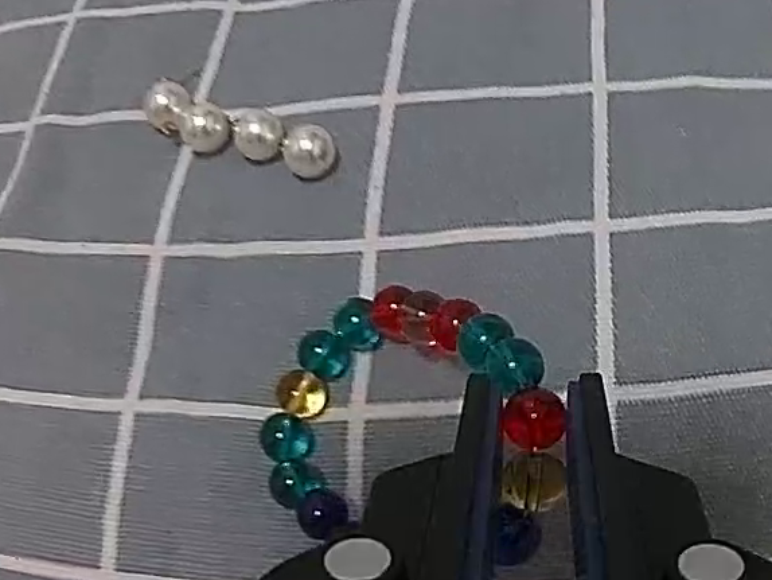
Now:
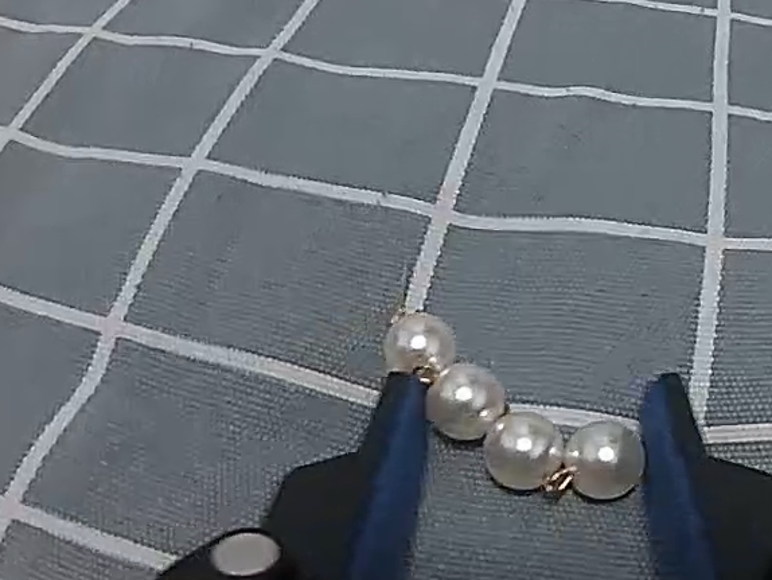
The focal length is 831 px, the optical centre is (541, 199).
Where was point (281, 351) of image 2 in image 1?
[139, 117]
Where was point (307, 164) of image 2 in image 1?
[148, 1]
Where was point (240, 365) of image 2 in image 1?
[116, 131]
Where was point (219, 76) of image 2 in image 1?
out of view
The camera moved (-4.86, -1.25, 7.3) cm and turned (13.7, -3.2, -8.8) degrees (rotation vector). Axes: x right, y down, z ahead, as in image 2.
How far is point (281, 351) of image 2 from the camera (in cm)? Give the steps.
Match in image 1: (139, 117)
Lens distortion: too large to triangulate
Depth: about 12.5 cm
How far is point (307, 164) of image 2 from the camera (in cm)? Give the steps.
Match in image 1: (148, 1)
Lens distortion: too large to triangulate
Depth: about 15.5 cm
